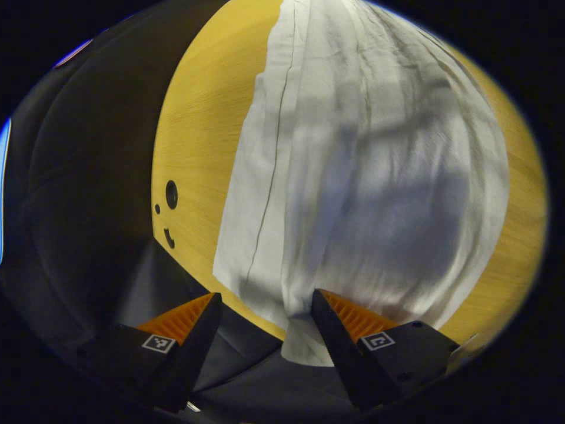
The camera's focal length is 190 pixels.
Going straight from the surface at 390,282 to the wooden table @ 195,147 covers 11.1 inches.
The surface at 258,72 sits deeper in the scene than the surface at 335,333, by 2.5 inches.
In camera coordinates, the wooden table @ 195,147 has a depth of 9.1 inches.
